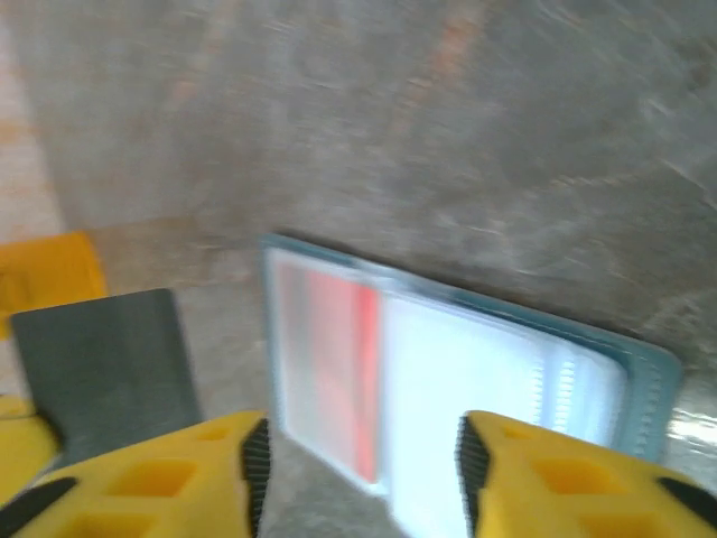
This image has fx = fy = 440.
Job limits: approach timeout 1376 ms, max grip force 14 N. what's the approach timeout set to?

The approach timeout is 1376 ms.

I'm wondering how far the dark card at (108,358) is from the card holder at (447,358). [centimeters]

11.2cm

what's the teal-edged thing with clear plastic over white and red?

Looks like a card holder

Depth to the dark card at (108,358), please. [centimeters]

14.6cm

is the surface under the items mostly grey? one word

Yes

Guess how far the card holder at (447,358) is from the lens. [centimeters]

13.0cm

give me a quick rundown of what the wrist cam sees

A teal-edged holder with clear plastic, showing white and red, lies on a mottled grey surface. A dark flat rectangle and some yellow-orange items are at the left. Two yellow gripper fingers with black tips come in from the bottom, and the view is a bit blurry.

